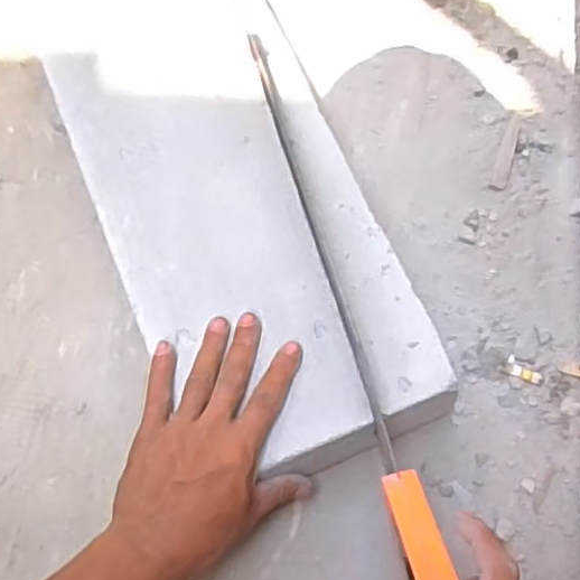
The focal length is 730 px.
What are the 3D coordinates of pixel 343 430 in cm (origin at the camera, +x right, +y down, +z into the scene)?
(3.8, 9.9, 51.1)

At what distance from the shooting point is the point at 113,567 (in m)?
0.423

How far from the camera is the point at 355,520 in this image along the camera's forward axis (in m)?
0.560

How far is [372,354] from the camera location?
21.04 inches

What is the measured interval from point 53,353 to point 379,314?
284 millimetres

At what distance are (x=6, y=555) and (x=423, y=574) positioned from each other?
346 millimetres

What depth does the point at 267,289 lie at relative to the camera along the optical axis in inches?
22.20

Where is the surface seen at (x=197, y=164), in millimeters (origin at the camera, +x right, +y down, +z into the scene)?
(-74, -101, 621)

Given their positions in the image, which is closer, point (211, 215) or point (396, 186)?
point (211, 215)

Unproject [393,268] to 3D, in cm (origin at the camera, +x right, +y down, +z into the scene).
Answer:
(8.0, -1.6, 56.5)

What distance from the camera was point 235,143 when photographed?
0.625 metres

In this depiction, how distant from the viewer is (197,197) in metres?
0.608

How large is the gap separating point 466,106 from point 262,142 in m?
0.223

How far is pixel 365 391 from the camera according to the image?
1.715ft

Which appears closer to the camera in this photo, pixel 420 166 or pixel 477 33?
pixel 420 166

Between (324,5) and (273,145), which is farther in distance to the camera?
(324,5)

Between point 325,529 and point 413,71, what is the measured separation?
0.450m

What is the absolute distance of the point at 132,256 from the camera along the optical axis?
0.589 meters

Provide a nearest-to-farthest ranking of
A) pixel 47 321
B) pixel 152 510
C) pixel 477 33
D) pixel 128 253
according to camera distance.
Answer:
1. pixel 152 510
2. pixel 128 253
3. pixel 47 321
4. pixel 477 33

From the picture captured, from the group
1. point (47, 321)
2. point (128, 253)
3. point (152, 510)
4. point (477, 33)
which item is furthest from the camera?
point (477, 33)

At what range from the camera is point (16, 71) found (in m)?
0.789

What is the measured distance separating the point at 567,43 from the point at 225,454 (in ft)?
1.834

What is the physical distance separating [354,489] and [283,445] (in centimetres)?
9.5
